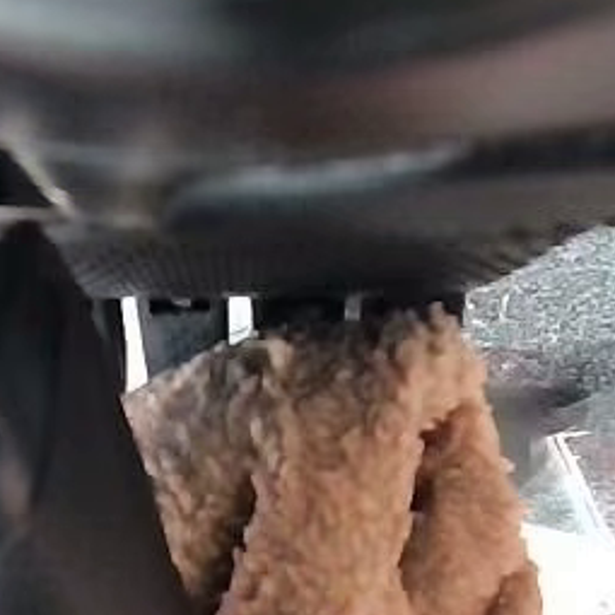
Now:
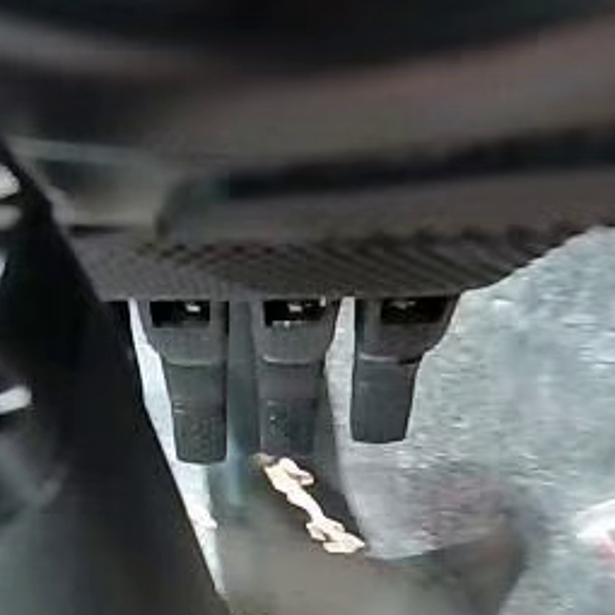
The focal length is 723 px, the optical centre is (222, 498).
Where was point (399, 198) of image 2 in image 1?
on the gripper
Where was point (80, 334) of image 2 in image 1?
on the gripper
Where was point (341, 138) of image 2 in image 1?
on the gripper
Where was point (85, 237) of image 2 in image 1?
on the gripper
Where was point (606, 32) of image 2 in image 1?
on the gripper
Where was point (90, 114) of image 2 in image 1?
on the gripper
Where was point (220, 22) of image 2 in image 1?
on the gripper
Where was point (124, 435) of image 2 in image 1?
on the gripper
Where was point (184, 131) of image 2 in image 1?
on the gripper
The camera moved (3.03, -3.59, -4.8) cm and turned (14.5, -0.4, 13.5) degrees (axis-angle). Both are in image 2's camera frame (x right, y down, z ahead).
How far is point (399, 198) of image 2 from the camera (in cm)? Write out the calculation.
Match in image 1: it moves with the camera, so can't triangulate
Depth ≈ 6.0 cm
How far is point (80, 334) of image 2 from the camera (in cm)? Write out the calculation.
Match in image 1: it moves with the camera, so can't triangulate
Depth ≈ 6.8 cm
